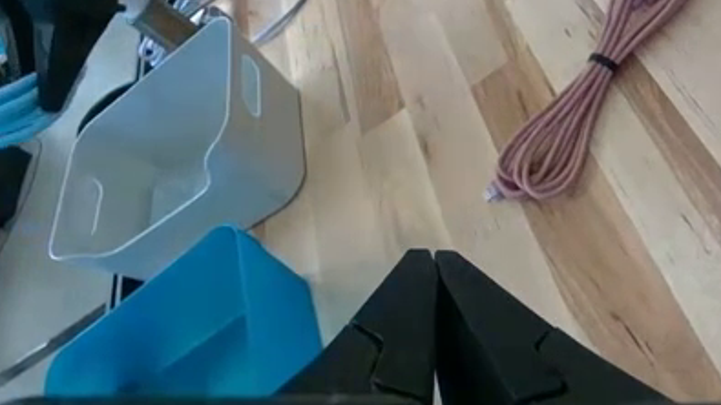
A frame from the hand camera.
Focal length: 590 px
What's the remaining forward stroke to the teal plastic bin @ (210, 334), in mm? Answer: ~256 mm.
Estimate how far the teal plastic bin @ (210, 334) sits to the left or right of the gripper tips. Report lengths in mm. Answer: Left 135 mm.
